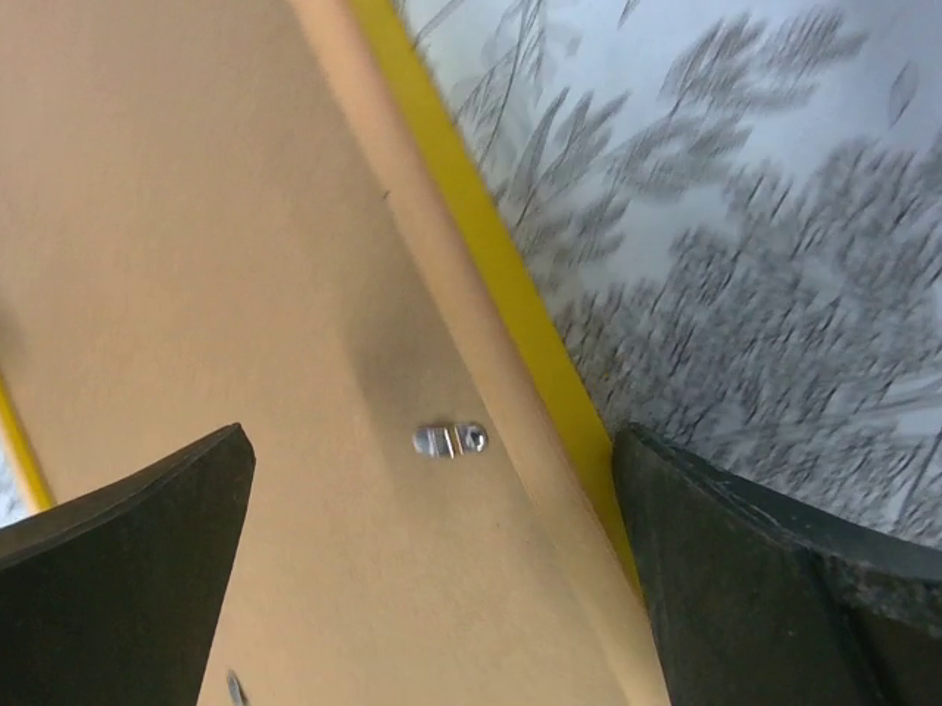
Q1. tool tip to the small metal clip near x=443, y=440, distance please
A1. 0.026 m

